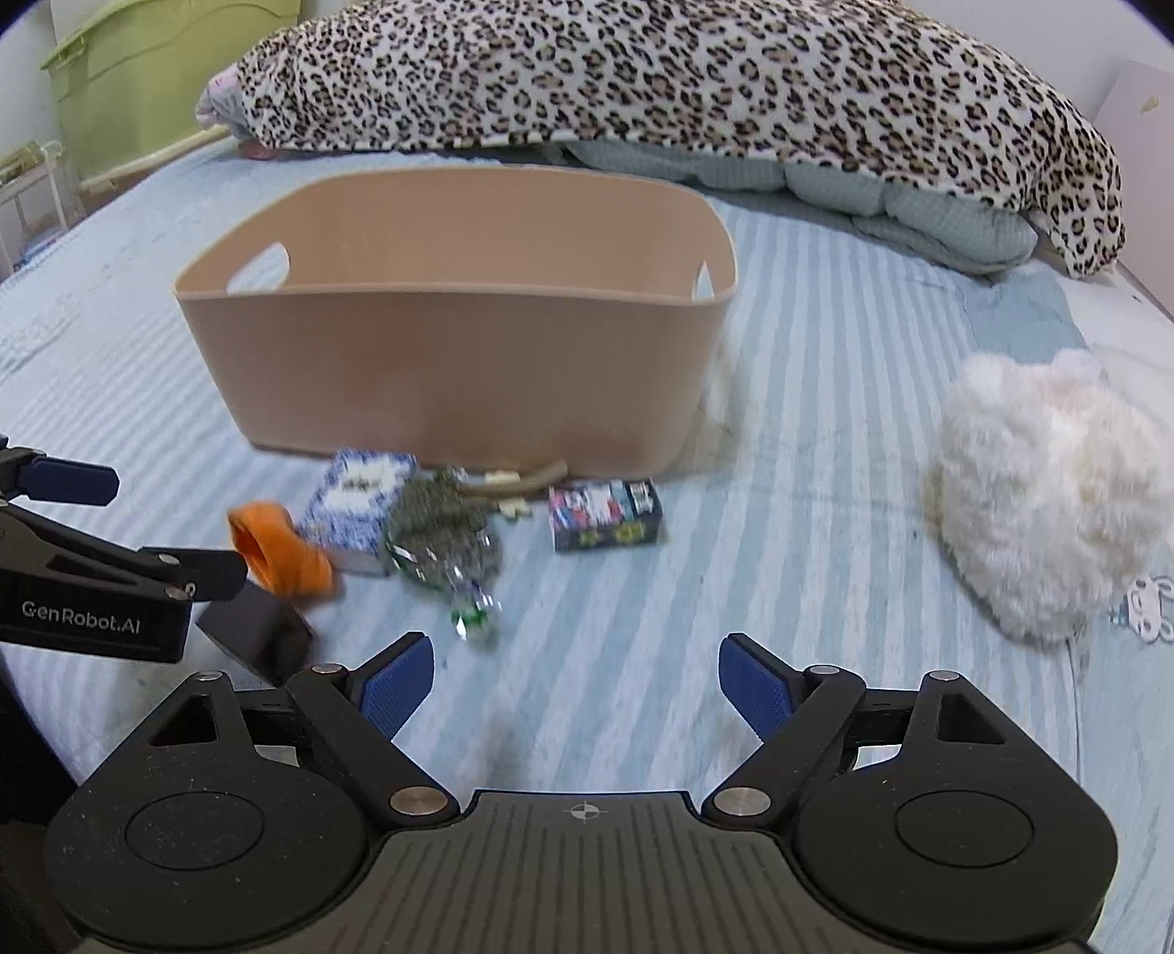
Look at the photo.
which nearer the pale green quilt @ (903, 199) vs the tan plastic bin @ (456, 368): tan plastic bin
the leopard-print blanket @ (661, 74) vs the small colourful printed pack @ (606, 514) closest: small colourful printed pack
breadth of the small colourful printed pack @ (606, 514) (meters): 0.031
camera-nearest of the bed @ (844, 456) and the white fluffy plush @ (1050, 478): white fluffy plush
